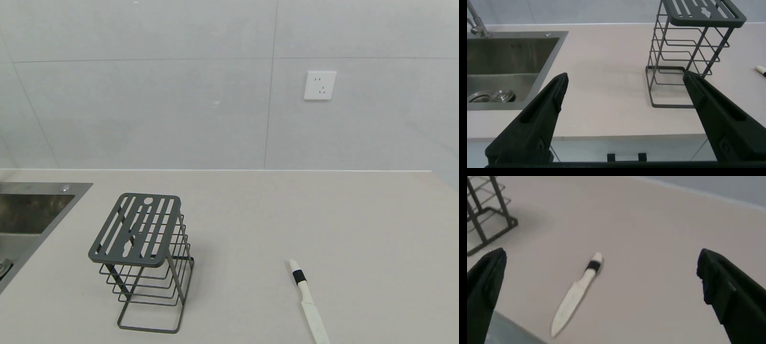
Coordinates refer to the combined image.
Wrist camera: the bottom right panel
Input: how far is it the spot at [590, 266] to the knife at [578, 293]
Options: 5.9 centimeters | 3.0 centimeters | 8.4 centimeters | 4.2 centimeters
Output: 5.9 centimeters
Input: Is the knife at [578, 293] more than 20 centimeters from where the picture was taken?
Options: Yes | No
Output: Yes
Input: Which is nearer to the camera, would you say: the spot at [758, 276] or the spot at [487, 197]?
Options: the spot at [758, 276] | the spot at [487, 197]
Output: the spot at [758, 276]
Input: The spot at [633, 262] to the spot at [578, 247], how far?
Options: 11.4 centimeters | 23.0 centimeters
Output: 11.4 centimeters
Input: Depth of the spot at [633, 262] from the viewer?
Options: 46.7 centimeters | 96.1 centimeters
Output: 46.7 centimeters
Input: what is distance of the spot at [578, 247] to the camera
Options: 49.2 centimeters | 14.3 centimeters | 7.7 centimeters | 26.5 centimeters
Output: 49.2 centimeters
Input: I'm wondering how far the spot at [487, 197] is from the spot at [480, 177].
Options: 7.9 centimeters | 18.0 centimeters | 27.3 centimeters | 11.9 centimeters
Output: 11.9 centimeters
Input: Quick one: the spot at [692, 238] or the spot at [590, 266], which is farther out from the camera?
Options: the spot at [590, 266] | the spot at [692, 238]
Output: the spot at [692, 238]
